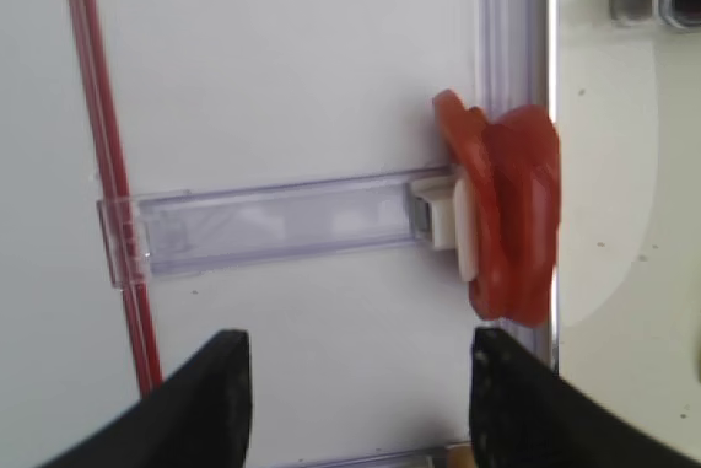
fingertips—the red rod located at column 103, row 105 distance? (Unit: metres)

Measured at the fingertips, my distance to the red rod located at column 103, row 105 is 0.19 m.

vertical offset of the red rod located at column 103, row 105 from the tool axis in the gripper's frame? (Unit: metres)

The up/down offset of the red rod located at column 103, row 105 from the tool axis, in the gripper's own frame, is 0.03 m up.

